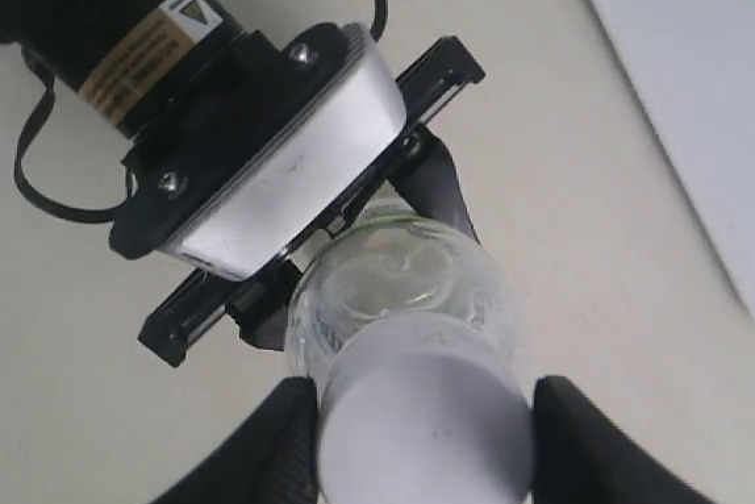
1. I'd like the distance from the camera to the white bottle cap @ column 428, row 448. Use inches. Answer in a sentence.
The z-distance from the camera to the white bottle cap @ column 428, row 448 is 3.9 inches.
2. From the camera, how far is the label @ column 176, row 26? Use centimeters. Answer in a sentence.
The range from the camera to the label @ column 176, row 26 is 20.1 centimeters.
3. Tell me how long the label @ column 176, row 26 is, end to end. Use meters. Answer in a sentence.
The real-world length of the label @ column 176, row 26 comes to approximately 0.048 meters.
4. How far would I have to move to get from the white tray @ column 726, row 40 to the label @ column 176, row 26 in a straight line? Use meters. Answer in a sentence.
Going straight from the white tray @ column 726, row 40 to the label @ column 176, row 26 covers 0.267 meters.
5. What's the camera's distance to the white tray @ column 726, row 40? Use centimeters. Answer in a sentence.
The range from the camera to the white tray @ column 726, row 40 is 33.1 centimeters.
